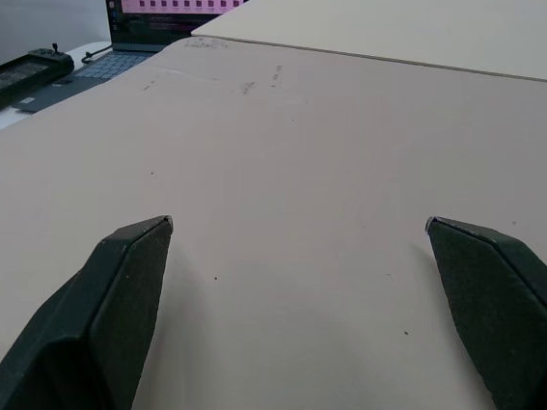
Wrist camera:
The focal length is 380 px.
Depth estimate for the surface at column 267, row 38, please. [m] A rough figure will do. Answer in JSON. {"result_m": 0.28}
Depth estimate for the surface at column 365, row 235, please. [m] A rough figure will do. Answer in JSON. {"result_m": 0.12}
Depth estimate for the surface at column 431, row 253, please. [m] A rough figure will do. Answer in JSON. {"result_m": 0.11}
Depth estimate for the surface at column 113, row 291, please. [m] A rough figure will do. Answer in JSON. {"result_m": 0.06}
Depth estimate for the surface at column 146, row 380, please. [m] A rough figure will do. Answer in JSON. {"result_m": 0.09}
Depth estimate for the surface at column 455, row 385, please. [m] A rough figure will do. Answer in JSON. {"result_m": 0.08}
